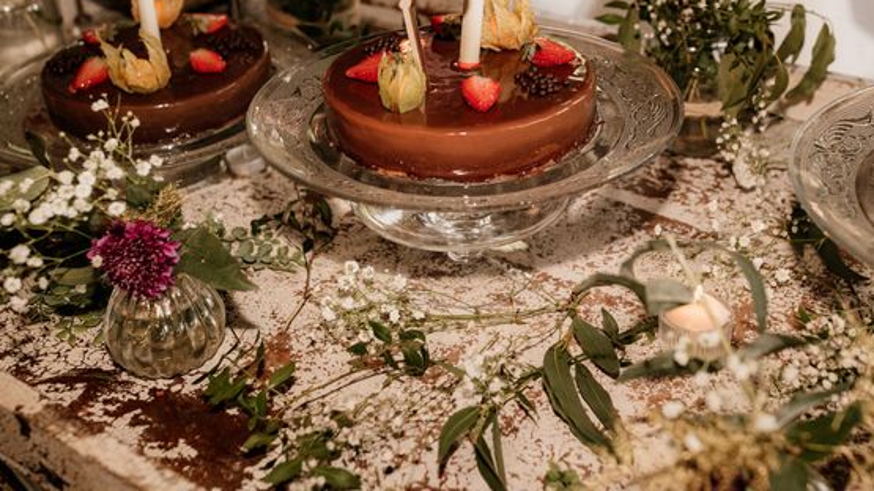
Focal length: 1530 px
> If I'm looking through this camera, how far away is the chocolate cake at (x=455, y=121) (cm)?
110.4 centimeters.
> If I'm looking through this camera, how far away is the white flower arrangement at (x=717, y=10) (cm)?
123.1 centimeters.
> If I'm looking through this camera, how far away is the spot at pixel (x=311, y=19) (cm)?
146.0 centimeters.
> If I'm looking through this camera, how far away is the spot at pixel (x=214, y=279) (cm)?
106.1 centimeters.
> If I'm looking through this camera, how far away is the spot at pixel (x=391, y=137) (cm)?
110.8 centimeters.
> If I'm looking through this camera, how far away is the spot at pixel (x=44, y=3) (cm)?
144.6 centimeters.
